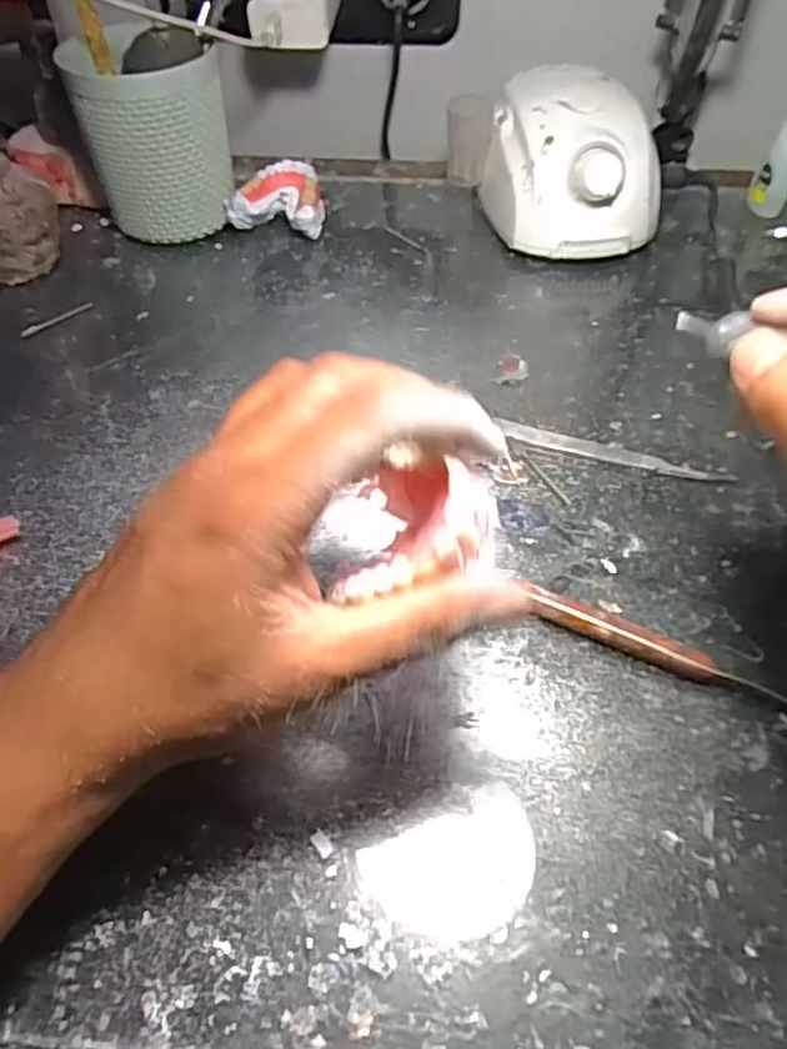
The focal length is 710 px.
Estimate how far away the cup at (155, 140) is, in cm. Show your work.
Edge pixels: (61, 43), (219, 230)
Physical span ≈ 16.7 cm
Span in pixels = √((219 - 61)² + (230 - 43)²) = 245 px
Depth = focal length · physical span / span in pixels = 710 · 16.7 / 245 = 48.4 cm
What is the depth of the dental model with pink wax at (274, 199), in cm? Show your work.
Edge pixels: (226, 206), (325, 206)
Physical span ≈ 7.1 cm
Span in pixels = 325 - 226 = 99 px
Depth = focal length · physical span / span in pixels = 710 · 7.1 / 99 = 50.9 cm
